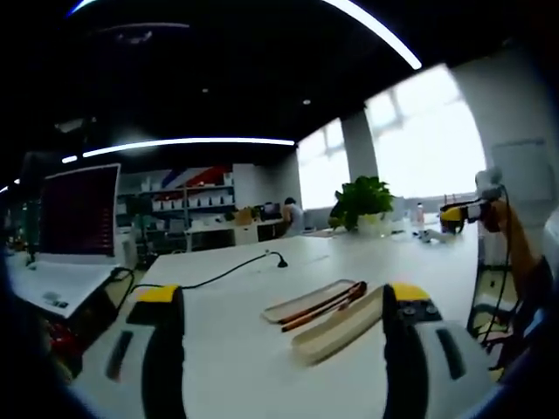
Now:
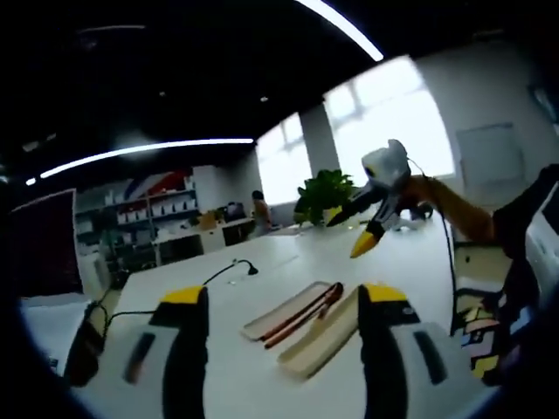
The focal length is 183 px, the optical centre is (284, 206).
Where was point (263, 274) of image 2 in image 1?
[292, 268]
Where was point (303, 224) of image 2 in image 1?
[337, 229]
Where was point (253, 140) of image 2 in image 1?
[294, 143]
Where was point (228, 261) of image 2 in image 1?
[260, 251]
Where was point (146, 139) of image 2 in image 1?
[186, 132]
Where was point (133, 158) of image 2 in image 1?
[172, 149]
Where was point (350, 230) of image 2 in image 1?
[382, 237]
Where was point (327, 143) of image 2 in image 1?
[367, 150]
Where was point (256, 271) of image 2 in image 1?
[285, 265]
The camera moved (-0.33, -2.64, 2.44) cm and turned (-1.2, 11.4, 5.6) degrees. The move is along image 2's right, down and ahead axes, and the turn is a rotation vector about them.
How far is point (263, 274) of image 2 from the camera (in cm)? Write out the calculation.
Match in image 1: (292, 268)
Lens distortion: small
Without the rotation = (292, 268) rotated by (1.2, -11.4, -5.6) degrees = (261, 265)
Disparity in y = 265 - 274 = -9 px, too small to triangulate
Depth by eye ≈ 59.4 cm
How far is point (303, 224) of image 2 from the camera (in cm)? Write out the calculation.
Match in image 1: (337, 229)
Lens distortion: small
Without the rotation = (337, 229) rotated by (1.2, -11.4, -5.6) degrees = (301, 221)
Disparity in y = 221 - 224 = -3 px, too small to triangulate
Depth by eye ≈ 144.3 cm
